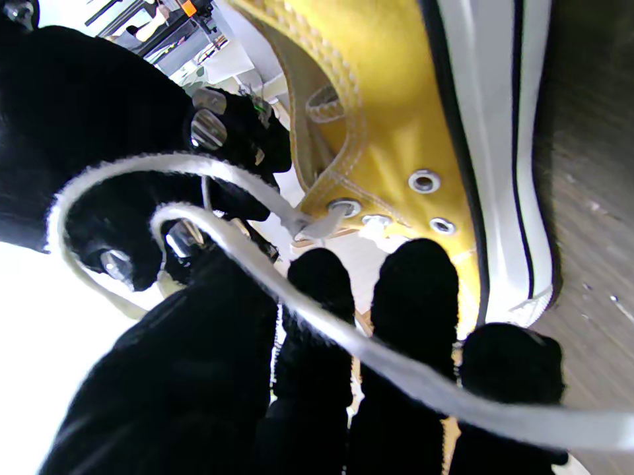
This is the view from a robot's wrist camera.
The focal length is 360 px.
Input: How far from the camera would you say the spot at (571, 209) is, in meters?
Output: Roughly 0.12 m.
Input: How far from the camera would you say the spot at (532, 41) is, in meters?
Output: Roughly 0.09 m.
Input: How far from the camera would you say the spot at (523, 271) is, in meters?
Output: Roughly 0.14 m.
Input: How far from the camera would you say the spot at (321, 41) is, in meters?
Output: Roughly 0.09 m.
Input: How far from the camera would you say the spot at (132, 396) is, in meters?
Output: Roughly 0.06 m.
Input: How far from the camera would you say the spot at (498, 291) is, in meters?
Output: Roughly 0.14 m.
